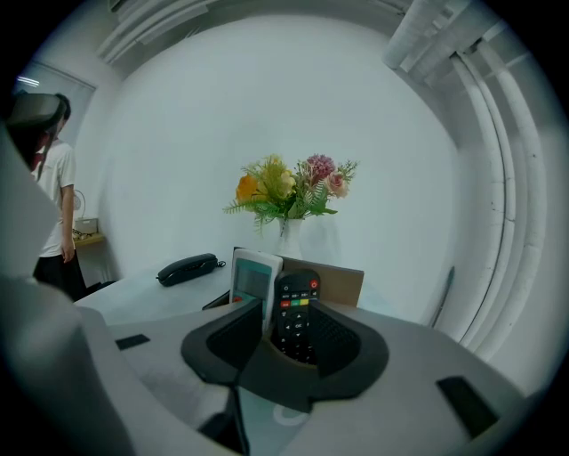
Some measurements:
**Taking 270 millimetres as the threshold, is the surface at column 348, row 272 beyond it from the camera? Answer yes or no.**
No.

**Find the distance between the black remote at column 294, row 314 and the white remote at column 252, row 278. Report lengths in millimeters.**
58 millimetres.

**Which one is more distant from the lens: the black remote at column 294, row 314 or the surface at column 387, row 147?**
The surface at column 387, row 147.

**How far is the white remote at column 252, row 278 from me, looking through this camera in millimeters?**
134 millimetres.

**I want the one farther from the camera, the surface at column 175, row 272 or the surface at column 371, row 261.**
The surface at column 371, row 261.

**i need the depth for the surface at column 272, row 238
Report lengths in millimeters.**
521 millimetres.

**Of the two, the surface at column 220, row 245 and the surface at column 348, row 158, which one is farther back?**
The surface at column 220, row 245.

